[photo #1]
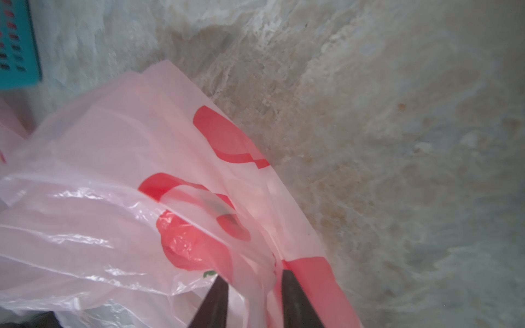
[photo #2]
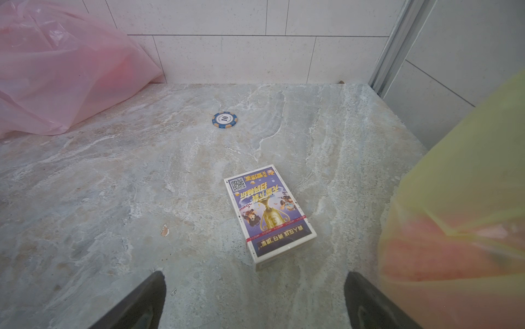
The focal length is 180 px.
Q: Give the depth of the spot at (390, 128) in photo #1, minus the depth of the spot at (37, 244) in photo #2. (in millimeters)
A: -76 millimeters
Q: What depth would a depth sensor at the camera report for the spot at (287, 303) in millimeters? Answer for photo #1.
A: 78 millimeters
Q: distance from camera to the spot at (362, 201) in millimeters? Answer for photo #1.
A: 111 millimeters
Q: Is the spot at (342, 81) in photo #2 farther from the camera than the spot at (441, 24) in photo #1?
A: Yes
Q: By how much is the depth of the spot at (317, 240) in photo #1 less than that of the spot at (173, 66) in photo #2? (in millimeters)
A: 242 millimeters
